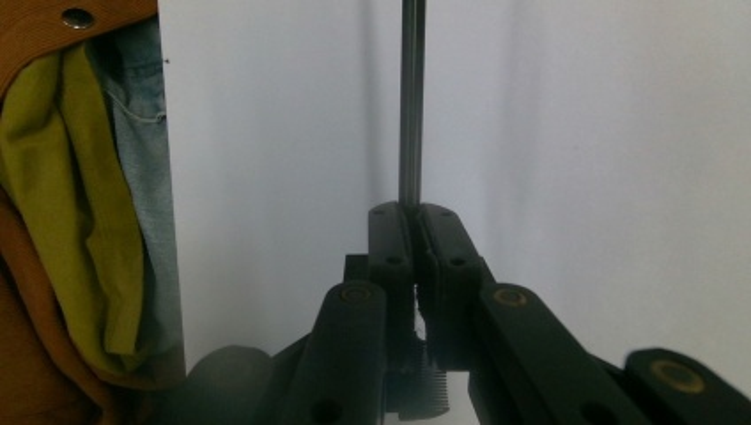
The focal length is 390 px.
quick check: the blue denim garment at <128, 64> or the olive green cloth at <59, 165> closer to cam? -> Going with the olive green cloth.
